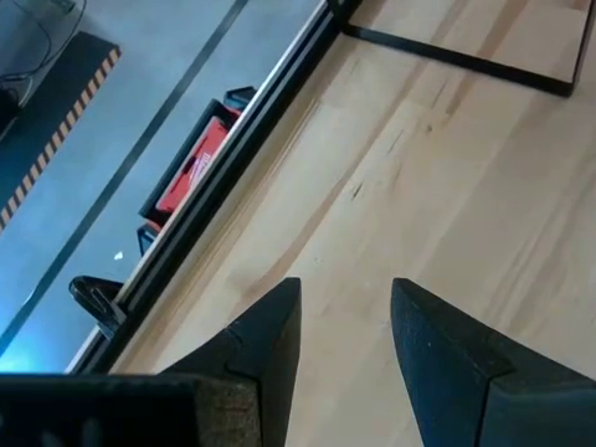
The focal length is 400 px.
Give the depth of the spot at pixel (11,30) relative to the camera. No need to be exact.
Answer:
Depth: 250 cm.
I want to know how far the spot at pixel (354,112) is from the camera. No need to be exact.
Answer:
Somewhere near 35 cm.
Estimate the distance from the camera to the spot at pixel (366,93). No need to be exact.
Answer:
35 cm, roughly.
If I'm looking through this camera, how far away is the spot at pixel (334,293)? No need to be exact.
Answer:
I'd say 30 cm.
